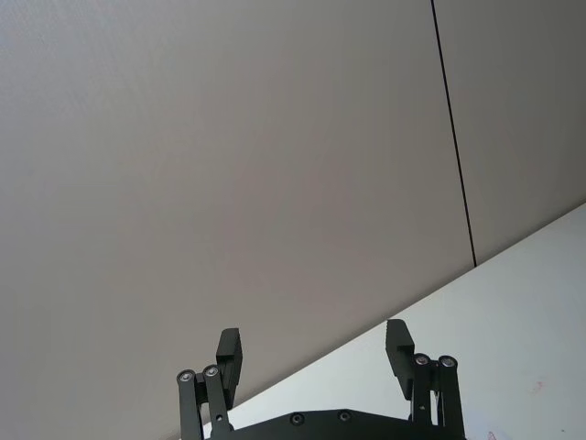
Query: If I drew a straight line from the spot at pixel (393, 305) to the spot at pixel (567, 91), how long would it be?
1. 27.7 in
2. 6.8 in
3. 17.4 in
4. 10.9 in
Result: 3.
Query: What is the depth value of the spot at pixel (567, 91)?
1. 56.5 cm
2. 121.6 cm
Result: 1.
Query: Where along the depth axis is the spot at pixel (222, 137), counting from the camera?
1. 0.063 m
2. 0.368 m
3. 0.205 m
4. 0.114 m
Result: 2.
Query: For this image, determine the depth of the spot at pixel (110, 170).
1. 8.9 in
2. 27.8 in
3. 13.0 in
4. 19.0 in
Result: 3.
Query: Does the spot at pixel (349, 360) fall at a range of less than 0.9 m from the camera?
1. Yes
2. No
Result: 1.
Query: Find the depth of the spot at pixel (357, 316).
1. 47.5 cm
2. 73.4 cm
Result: 1.
